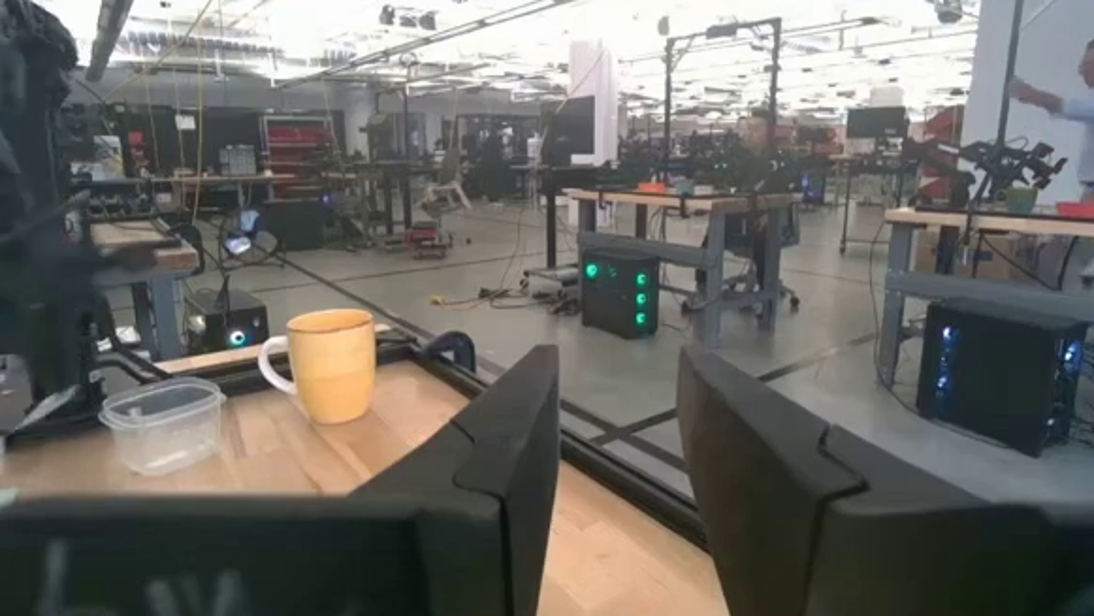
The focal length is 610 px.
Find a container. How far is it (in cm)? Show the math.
Pixel: (162, 417)
Endpoints: (154, 384), (182, 466)
Apparent size = sqrt((182 - 154)**2 + (466 - 384)**2) = 87 px
True size ~ 7.9 cm
Depth = focal length * true size / apparent size = 610 * 7.9 / 87 = 55.4 cm
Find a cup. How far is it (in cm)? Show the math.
Pixel: (328, 341)
Endpoints: (317, 313), (317, 422)
Apparent size = 422 - 313 = 109 px
True size ~ 11.2 cm
Depth = focal length * true size / apparent size = 610 * 11.2 / 109 = 62.7 cm
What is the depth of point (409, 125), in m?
5.36
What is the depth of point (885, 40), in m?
4.70
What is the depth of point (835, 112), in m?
4.81
